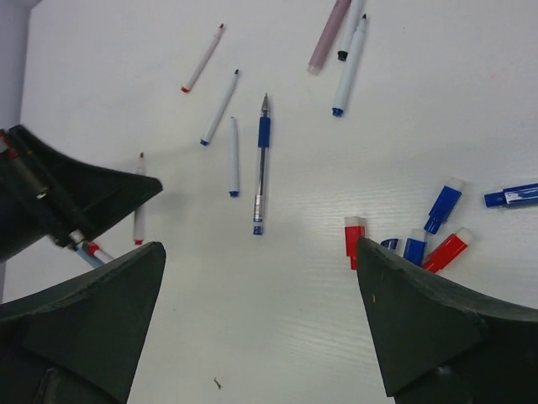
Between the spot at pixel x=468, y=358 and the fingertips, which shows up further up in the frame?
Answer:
The fingertips
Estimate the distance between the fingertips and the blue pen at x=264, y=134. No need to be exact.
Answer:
Roughly 19 cm
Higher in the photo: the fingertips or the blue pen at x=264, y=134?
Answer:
The blue pen at x=264, y=134
